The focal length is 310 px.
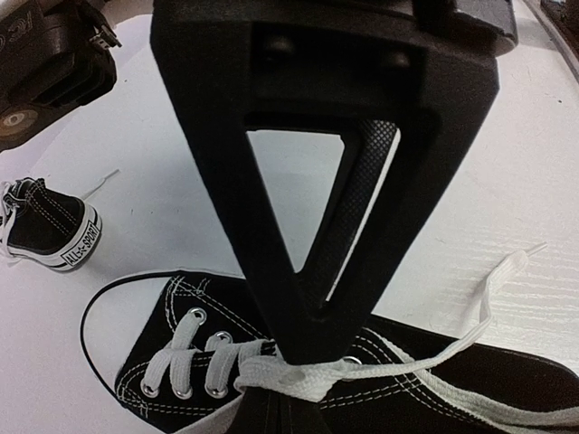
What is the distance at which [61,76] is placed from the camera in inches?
2.42

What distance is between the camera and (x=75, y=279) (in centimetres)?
21.5

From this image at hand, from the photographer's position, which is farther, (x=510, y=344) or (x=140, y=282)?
(x=140, y=282)

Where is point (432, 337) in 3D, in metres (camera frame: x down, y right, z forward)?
(0.049, 0.058, 0.102)

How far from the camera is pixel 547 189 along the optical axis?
5.81 inches

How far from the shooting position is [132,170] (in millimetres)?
276

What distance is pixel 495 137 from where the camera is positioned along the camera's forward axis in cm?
18.2

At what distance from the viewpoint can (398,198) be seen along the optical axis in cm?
5.9

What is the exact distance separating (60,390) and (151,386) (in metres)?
0.130

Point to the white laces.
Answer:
(298, 375)

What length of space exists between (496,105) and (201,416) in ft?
0.933

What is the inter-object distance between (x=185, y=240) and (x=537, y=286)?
0.719 feet

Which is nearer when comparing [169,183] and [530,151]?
[530,151]

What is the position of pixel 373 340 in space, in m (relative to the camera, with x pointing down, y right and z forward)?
(0.043, 0.030, 0.094)

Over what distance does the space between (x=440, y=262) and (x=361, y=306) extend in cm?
10.4

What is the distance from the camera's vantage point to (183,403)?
107mm

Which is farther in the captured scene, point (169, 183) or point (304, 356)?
point (169, 183)

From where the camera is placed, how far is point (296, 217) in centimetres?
19.1
